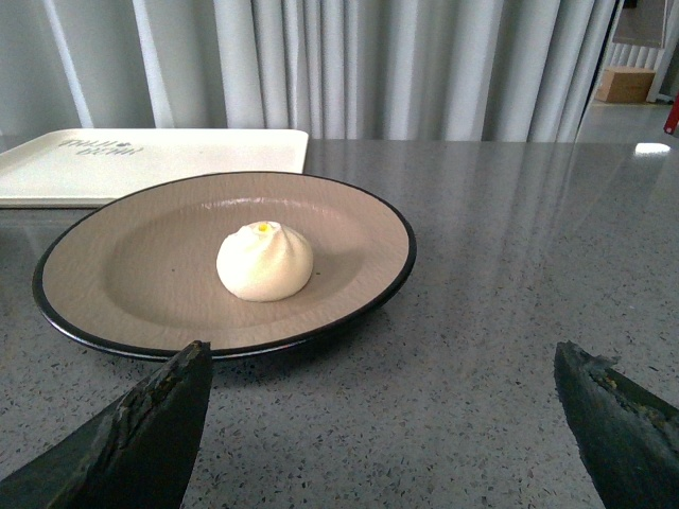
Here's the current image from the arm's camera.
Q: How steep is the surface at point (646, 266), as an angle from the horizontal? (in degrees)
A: 0
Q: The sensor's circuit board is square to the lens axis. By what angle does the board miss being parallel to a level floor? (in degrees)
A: 61
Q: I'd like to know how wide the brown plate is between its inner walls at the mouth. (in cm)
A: 20.3
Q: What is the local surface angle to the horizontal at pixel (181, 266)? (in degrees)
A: 8
